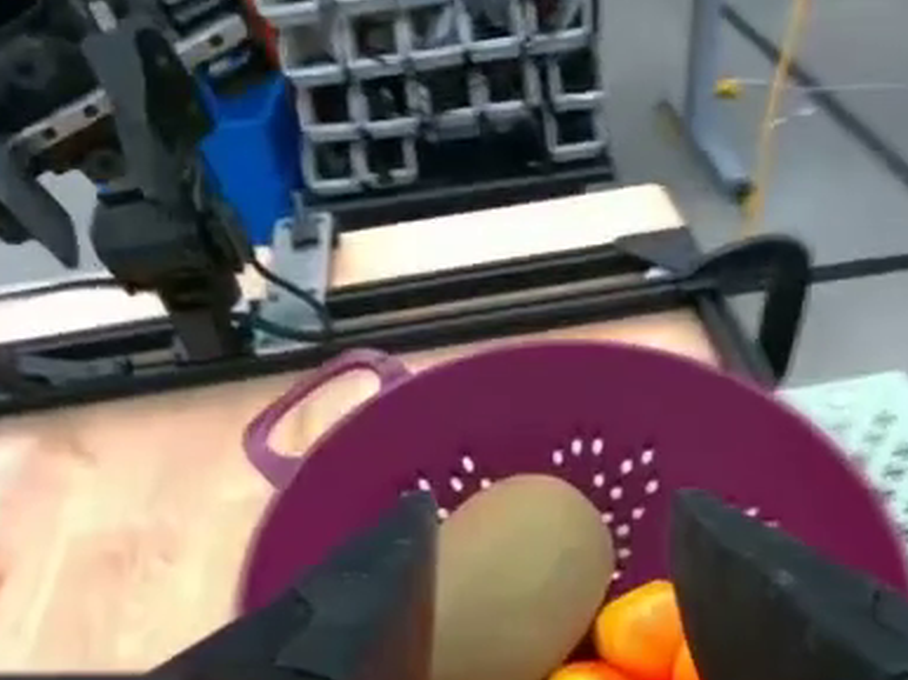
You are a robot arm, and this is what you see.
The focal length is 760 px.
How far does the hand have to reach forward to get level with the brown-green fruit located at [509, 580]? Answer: 6.8 cm.
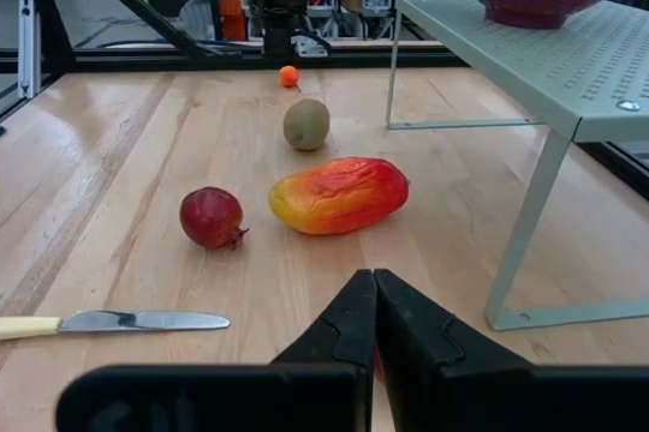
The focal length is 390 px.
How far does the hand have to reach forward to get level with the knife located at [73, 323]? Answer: 11.7 cm.
